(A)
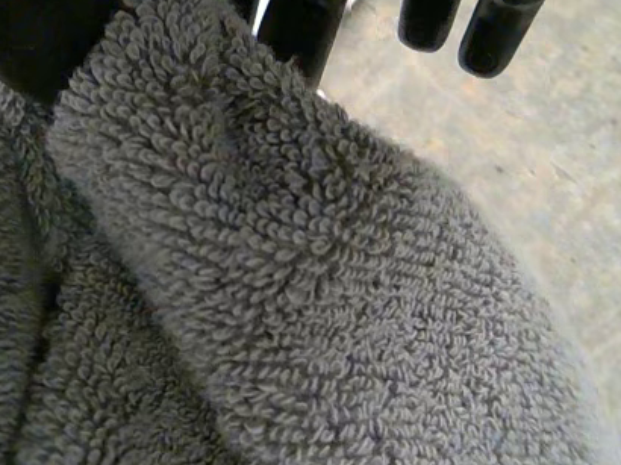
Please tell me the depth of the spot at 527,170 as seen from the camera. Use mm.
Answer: 683 mm
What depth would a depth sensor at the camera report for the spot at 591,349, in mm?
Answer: 606 mm
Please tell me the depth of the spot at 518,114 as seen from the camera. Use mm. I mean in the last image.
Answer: 702 mm
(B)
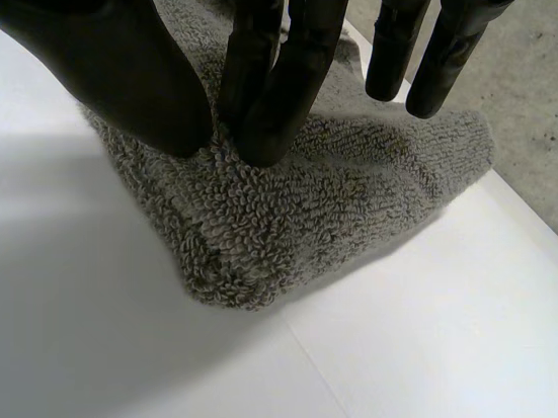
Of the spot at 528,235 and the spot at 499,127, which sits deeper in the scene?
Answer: the spot at 499,127
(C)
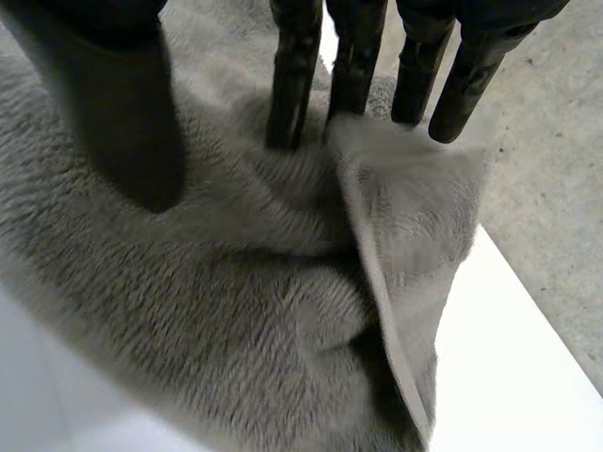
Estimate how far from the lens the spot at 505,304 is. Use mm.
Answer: 424 mm
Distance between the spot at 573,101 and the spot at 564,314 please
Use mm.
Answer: 271 mm
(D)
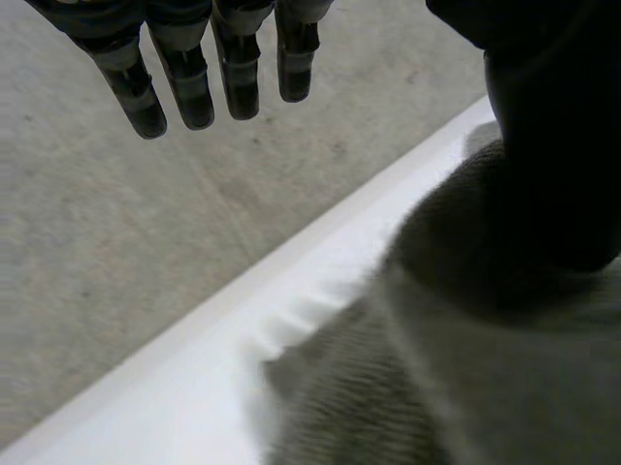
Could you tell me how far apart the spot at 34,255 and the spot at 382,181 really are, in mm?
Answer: 474 mm
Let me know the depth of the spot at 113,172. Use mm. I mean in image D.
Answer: 500 mm
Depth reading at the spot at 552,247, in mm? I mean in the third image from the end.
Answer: 485 mm
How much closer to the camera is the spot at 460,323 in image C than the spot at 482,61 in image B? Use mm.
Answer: 229 mm
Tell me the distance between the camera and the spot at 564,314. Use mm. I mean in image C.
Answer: 478 mm
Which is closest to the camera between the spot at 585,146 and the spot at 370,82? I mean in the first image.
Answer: the spot at 585,146
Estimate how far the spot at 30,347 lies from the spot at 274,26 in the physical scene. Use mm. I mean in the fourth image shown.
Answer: 559 mm
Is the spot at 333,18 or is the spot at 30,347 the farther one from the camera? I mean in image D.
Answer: the spot at 333,18
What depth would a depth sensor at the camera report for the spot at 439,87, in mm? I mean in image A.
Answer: 775 mm
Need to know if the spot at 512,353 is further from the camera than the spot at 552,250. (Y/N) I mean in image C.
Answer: N
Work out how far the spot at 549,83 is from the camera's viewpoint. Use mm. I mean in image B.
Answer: 525 mm
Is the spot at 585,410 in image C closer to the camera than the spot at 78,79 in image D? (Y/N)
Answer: Y
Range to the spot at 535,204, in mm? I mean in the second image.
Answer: 552 mm
